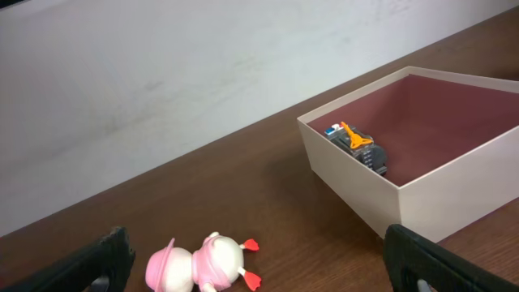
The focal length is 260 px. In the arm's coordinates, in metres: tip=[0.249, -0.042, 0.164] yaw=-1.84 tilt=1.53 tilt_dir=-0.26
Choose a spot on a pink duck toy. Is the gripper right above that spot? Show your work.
Pink duck toy: pixel (209, 268)
Spot straight below the gripper: below the image
Error right in the image ≈ -0.102 m
Error up in the image ≈ 0.109 m
Image right, in the arm's axes = (cos(yaw), sin(yaw)) = (cos(-1.84), sin(-1.84)) = (-0.266, -0.964)
Image up, in the arm's axes = (-sin(yaw), cos(yaw)) = (0.964, -0.266)
Move = error right × image right + error up × image up = -0.102 × (-0.266, -0.964) + 0.109 × (0.964, -0.266) = (0.132, 0.069) m
Goal = tip + move = (0.249, -0.042) + (0.132, 0.069) = (0.381, 0.027) m
Distance to move = √(0.132² + 0.069²) = 0.149 m
Lined up (within 0.02 m)? 0.149 ≥ 0.02, so no
